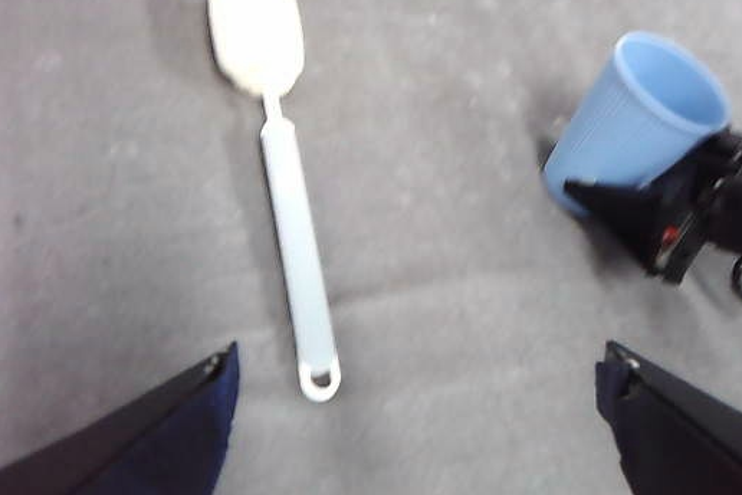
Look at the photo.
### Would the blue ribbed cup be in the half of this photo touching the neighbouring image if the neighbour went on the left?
no

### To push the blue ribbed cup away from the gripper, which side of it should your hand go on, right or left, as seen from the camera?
left

